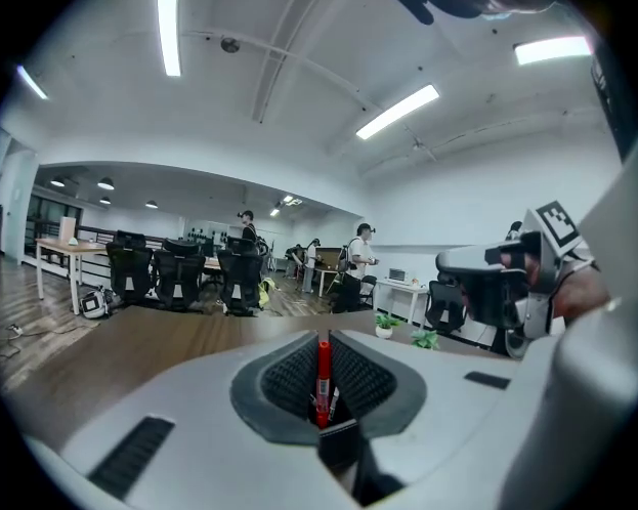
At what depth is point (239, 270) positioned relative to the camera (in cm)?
157.5

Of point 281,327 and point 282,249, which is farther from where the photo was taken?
point 282,249

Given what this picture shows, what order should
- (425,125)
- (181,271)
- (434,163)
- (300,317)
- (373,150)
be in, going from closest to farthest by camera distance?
(300,317) → (181,271) → (425,125) → (434,163) → (373,150)

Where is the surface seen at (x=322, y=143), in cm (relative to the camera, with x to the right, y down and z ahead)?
(6.1, -237.8, 286.1)

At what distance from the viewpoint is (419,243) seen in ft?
8.189

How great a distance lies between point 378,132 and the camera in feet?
7.267

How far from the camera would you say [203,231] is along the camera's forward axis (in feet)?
13.537

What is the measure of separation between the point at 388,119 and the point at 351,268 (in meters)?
2.173

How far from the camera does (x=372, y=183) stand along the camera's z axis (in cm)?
345.3

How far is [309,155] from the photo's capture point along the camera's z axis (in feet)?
9.164

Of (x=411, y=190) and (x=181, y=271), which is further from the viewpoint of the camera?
(x=411, y=190)

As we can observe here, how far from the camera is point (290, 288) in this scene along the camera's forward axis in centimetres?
458.9

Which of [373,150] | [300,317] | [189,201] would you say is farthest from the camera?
[189,201]

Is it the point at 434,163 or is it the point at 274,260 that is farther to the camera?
the point at 274,260

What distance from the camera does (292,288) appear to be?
462.1 centimetres

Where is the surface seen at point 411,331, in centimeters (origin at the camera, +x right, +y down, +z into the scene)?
(41.2, 34.5, 59.3)

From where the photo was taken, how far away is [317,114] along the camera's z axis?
6.874ft

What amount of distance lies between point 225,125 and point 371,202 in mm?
3428

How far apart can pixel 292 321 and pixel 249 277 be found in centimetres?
120.8

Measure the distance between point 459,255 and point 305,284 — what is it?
443.5 centimetres

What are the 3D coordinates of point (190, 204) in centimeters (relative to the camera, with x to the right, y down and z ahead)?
(-383.6, -150.1, 371.9)

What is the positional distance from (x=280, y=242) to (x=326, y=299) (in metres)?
2.306

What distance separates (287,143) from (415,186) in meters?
2.612
